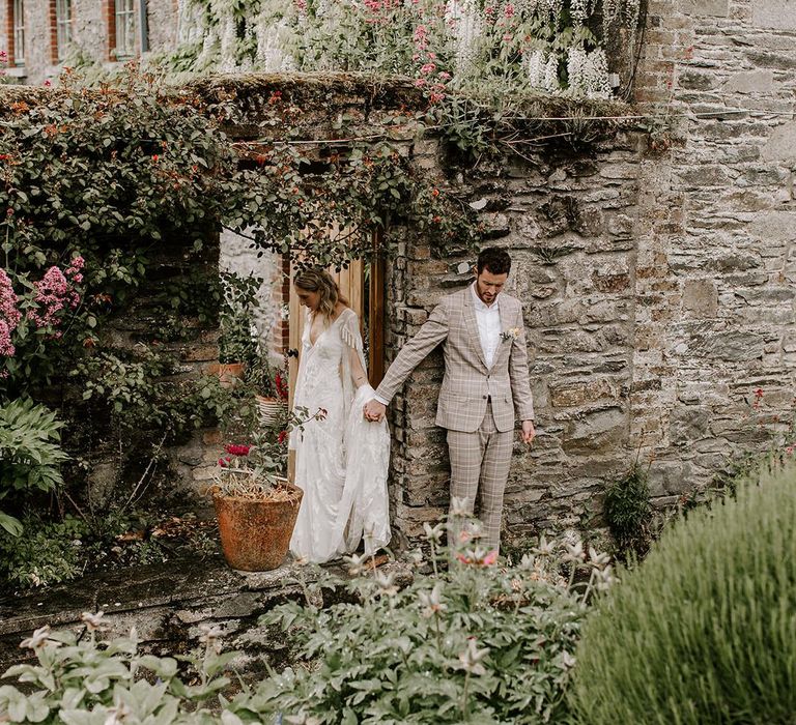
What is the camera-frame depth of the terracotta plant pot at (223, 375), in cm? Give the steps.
Edges: (207, 369), (244, 369)
True size across the view ≈ 23.0 cm
Size in the image = 244 − 207 = 37 px
Focal length ≈ 980 px
Depth = focal length × true size / size in the image = 980 × 23.0 / 37 = 609.2 cm
